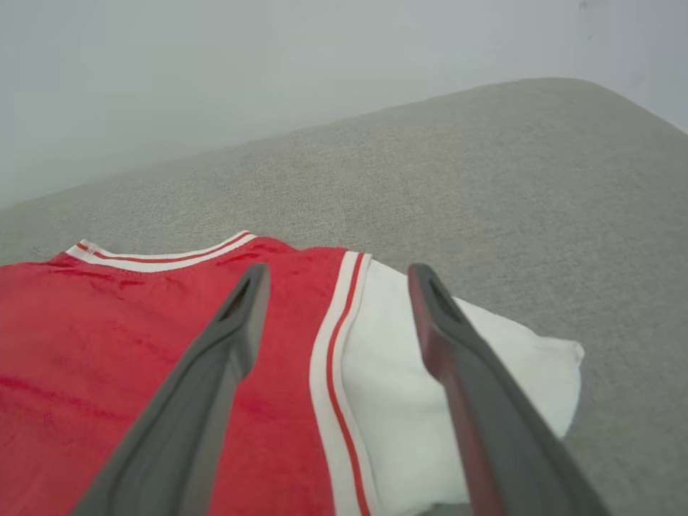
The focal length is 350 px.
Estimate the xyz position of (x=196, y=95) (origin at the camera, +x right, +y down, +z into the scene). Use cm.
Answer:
(-22.0, -24.2, 50.6)

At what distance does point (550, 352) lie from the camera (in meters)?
0.175

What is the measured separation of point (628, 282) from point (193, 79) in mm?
550

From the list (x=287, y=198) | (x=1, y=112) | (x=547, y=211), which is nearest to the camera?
(x=547, y=211)

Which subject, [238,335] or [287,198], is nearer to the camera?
[238,335]

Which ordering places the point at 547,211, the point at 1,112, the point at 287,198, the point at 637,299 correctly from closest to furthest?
1. the point at 637,299
2. the point at 547,211
3. the point at 287,198
4. the point at 1,112

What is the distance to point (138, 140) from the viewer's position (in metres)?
0.542

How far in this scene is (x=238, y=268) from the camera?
0.239m

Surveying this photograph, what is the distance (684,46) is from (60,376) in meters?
0.899

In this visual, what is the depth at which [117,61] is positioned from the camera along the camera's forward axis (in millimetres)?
461

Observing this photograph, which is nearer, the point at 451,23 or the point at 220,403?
the point at 220,403

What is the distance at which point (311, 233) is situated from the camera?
25.8 centimetres

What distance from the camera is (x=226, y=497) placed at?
154mm

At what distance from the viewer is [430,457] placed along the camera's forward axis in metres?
0.152

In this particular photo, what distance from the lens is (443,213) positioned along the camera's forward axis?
250 mm

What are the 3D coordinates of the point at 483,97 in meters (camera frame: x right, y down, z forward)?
(0.151, -0.174, 0.377)

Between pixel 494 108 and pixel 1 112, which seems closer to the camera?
pixel 494 108

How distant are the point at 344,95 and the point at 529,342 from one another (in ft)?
1.545

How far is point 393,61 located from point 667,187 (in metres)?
0.393

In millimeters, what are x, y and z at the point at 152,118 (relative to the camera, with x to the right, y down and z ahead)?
(-294, -214, 520)

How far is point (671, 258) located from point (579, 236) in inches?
1.91

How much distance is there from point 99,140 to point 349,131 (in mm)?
430

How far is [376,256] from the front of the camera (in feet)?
0.761
